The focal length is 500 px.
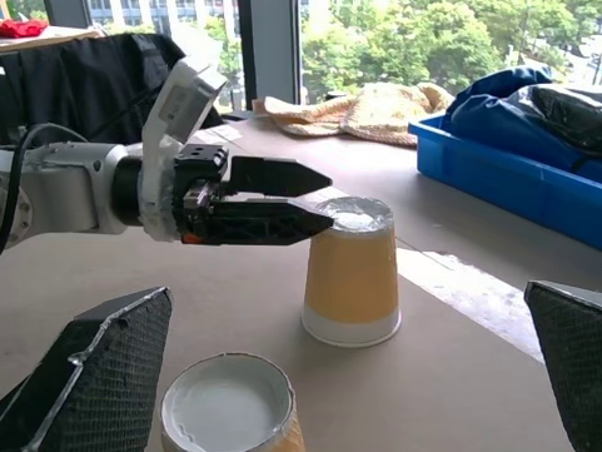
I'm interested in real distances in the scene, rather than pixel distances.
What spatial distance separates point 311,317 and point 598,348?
0.281m

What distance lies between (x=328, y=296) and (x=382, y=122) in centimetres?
42.8

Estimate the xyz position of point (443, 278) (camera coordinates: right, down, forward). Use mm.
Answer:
(114, 42, 395)

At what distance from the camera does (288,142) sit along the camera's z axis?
0.716 m

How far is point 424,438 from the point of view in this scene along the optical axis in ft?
0.876

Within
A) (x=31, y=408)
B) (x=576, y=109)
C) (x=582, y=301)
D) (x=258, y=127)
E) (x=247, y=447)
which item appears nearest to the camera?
(x=31, y=408)

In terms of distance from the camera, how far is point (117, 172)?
32.1 cm

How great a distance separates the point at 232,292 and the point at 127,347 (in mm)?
317

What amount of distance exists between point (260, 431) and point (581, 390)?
132mm

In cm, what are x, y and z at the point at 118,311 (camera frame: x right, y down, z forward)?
(-3.0, 1.4, 8.0)

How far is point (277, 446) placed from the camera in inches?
7.21

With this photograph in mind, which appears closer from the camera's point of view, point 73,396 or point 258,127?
point 73,396

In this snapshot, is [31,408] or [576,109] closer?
[31,408]

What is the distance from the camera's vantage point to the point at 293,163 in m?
0.366

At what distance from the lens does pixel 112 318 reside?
77 mm

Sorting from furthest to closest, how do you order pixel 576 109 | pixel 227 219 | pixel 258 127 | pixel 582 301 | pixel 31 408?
pixel 258 127
pixel 576 109
pixel 227 219
pixel 582 301
pixel 31 408

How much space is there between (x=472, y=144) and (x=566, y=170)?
9.3cm

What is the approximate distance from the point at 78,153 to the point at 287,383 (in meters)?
0.212

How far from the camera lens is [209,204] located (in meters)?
0.303

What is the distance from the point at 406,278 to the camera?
399 mm

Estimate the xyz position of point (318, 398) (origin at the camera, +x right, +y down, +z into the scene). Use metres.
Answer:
(0.011, 0.105, 0.296)

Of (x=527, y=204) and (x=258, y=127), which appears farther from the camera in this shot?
(x=258, y=127)

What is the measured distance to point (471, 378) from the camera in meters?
0.302
